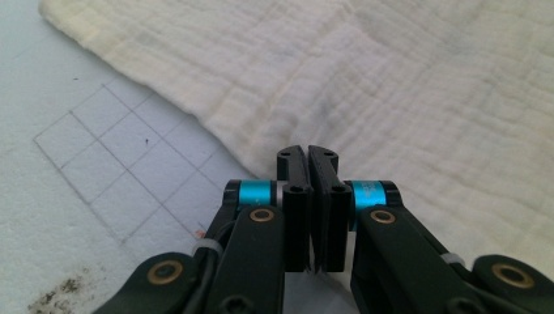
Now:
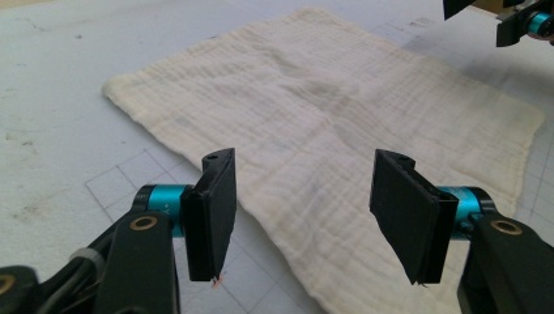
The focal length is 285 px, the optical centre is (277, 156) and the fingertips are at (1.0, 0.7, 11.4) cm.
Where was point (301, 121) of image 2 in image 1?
[308, 13]
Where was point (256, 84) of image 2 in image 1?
out of view
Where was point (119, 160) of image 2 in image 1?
[72, 103]
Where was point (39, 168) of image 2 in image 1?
out of view
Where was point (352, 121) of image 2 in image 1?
[383, 2]
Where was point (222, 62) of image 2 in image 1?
out of view
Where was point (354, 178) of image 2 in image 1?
[383, 92]
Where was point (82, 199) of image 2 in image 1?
[32, 159]
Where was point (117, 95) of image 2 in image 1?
[58, 16]
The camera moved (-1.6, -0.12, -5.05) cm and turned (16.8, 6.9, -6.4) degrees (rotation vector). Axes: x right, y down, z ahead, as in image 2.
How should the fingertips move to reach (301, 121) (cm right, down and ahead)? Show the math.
In image 1: (308, 13)
Lens distortion: small
Without the rotation = (308, 13) rotated by (-16.8, -6.9, 6.4) degrees = (282, 109)
Disparity in x = 282 - 301 = -19 px
Pixels from centre = 282 - 277 = 5 px
Depth = (focal length × move right - pixels from centre × move ahead) / disparity = (285 × (-1.6) - 5 × (-5.05)) / (-19) = (-456 - (-25.25)) / (-19) = -430.75 / (-19) = 22.7 cm
Right of the camera = (x - centre x) × depth / focal length = (301 - 277) × 22.7 / 285 = 1.9 cm
Down from the camera = (y - centre y) × depth / focal length = (121 - 156) × 22.7 / 285 = -2.8 cm
Offset = (right, down, depth) - fingertips = (1.9, -2.8, 22.7) - (1.0, 0.7, 11.4) = (0.9, -3.5, 11.3) cm
Is that point where the fingertips would close? no
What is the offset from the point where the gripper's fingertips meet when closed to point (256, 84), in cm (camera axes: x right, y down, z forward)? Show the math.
In image 1: out of view, so can't triangulate
Depth ≈ 25.3 cm
Right of the camera = (x - centre x) × depth / focal length = (256 - 277) × 25.3 / 285 = -1.9 cm
Down from the camera = (y - centre y) × depth / focal length = (84 - 156) × 25.3 / 285 = -6.4 cm
Offset = (right, down, depth) - fingertips = (-1.9, -6.4, 25.3) - (1.0, 0.7, 11.4) = (-2.9, -7.1, 13.9) cm
Is that point where the fingertips would close? no
